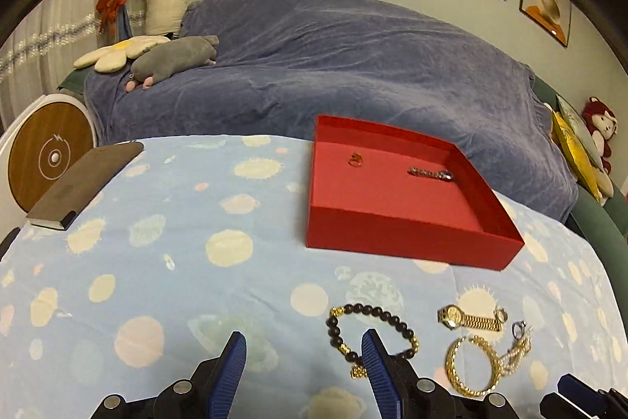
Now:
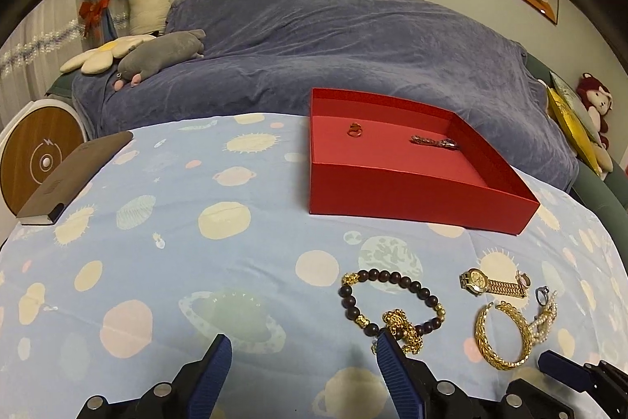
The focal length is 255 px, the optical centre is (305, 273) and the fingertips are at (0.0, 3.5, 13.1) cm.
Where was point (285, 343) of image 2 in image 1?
[278, 364]
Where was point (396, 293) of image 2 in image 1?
[377, 325]
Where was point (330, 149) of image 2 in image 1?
[330, 182]
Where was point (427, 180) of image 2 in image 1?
[416, 224]
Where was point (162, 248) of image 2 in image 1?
[172, 270]
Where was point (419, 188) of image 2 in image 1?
[408, 230]
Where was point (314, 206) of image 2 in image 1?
[310, 240]
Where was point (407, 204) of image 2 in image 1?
[396, 243]
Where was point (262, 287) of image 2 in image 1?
[261, 314]
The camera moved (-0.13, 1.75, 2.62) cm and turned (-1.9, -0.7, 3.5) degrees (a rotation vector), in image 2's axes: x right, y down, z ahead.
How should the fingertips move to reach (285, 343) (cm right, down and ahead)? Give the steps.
Match in image 1: (278, 364)
Lens distortion: too large to triangulate
Estimated depth ≈ 14.5 cm
Right of the camera = (x - centre x) × depth / focal length = (285 - 305) × 14.5 / 255 = -1.1 cm
Down from the camera = (y - centre y) × depth / focal length = (343 - 273) × 14.5 / 255 = 4.0 cm
Offset = (right, down, depth) - fingertips = (-1.1, 4.0, 14.5) - (0.0, 3.5, 13.1) = (-1.1, 0.5, 1.4) cm
Between the fingers? maybe
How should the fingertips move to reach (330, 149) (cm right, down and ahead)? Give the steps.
Match in image 1: (330, 182)
Lens distortion: too large to triangulate
Estimated depth ≈ 27.5 cm
Right of the camera ≈ 2.9 cm
Down from the camera ≈ -14.7 cm
Offset = (right, down, depth) - fingertips = (2.9, -14.7, 27.5) - (0.0, 3.5, 13.1) = (2.9, -18.2, 14.4) cm
Between the fingers? no
